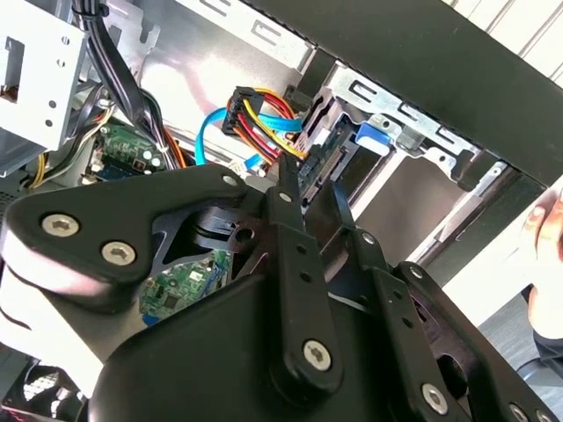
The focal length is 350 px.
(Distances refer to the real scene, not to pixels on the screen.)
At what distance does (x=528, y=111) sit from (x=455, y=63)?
0.133 ft

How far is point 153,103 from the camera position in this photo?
0.838ft

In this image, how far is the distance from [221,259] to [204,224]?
0.951 ft

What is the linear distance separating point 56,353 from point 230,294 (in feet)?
0.114

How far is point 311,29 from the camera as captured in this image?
13.6 cm

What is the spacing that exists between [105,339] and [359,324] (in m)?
0.057

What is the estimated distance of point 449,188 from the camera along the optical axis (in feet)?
0.718

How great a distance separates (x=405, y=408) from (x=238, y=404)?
0.031 meters

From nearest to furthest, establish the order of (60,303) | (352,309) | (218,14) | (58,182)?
(60,303)
(352,309)
(218,14)
(58,182)

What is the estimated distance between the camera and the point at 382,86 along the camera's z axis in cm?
14.9

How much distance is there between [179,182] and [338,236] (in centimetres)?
6.3

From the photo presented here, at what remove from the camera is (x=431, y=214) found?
0.227m

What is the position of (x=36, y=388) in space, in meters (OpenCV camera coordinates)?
(-0.232, 0.170, 0.327)

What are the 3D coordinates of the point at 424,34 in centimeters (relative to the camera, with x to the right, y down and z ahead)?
(5.7, -6.9, 13.5)

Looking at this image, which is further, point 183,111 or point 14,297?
point 183,111

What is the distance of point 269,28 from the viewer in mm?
136

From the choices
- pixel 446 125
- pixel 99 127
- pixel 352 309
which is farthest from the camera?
pixel 99 127

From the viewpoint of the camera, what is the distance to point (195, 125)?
1.085 feet

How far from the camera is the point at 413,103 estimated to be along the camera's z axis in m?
0.149

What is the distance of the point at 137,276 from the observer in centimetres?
6.6

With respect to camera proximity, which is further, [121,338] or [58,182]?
[58,182]

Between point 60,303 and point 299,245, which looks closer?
point 60,303

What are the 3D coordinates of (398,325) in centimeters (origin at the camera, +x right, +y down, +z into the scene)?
(2.8, 2.8, 8.2)
